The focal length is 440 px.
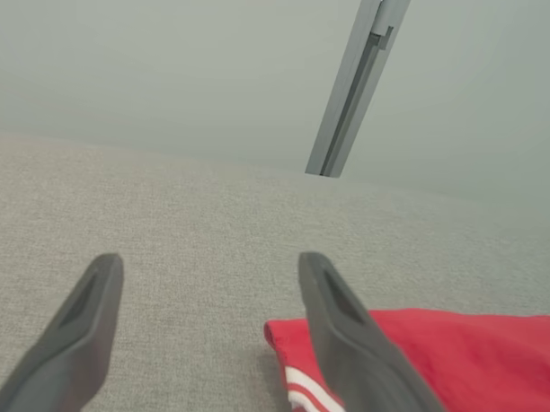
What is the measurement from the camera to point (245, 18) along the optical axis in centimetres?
64.5

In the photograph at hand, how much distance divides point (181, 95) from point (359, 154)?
32.1 centimetres

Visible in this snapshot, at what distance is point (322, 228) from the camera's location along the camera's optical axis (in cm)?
35.4

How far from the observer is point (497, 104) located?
788 mm

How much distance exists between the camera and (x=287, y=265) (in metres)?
0.299

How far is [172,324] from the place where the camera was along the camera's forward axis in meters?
0.227

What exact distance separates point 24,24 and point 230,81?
30.1 centimetres

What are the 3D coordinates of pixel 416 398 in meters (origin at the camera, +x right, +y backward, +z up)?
(0.021, -0.068, -0.029)

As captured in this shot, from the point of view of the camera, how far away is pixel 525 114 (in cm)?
80.4

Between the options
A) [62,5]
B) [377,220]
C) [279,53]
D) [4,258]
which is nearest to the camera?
[4,258]

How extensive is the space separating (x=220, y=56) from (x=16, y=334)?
0.547 metres

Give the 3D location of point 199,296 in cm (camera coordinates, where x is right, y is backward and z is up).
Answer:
(-4.3, -25.0, -5.3)

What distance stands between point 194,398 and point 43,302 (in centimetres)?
9.5

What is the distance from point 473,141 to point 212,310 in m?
0.704

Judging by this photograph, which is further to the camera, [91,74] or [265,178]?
[91,74]

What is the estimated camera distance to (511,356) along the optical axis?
0.725 feet

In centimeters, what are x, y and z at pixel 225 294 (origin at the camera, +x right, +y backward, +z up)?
(-2.9, -25.7, -5.3)

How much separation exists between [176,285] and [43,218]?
0.108m

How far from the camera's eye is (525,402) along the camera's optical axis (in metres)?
0.209

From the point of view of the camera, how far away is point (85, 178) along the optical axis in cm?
34.6

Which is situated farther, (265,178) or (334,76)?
(334,76)

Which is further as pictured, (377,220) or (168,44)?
(168,44)

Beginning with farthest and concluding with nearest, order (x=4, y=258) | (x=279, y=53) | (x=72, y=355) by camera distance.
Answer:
(x=279, y=53)
(x=4, y=258)
(x=72, y=355)
